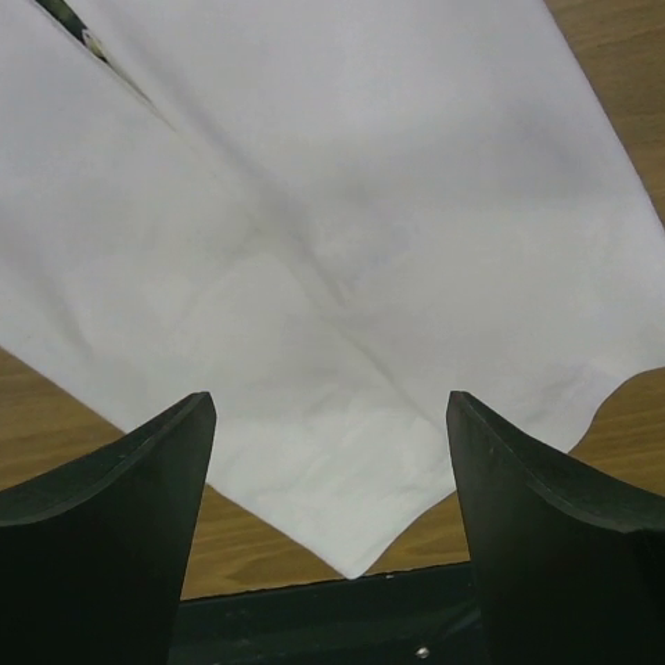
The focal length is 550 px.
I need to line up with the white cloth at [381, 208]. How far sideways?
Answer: Approximately 0.8 inches right.
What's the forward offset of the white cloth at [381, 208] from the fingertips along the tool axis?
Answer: 3.9 inches forward.
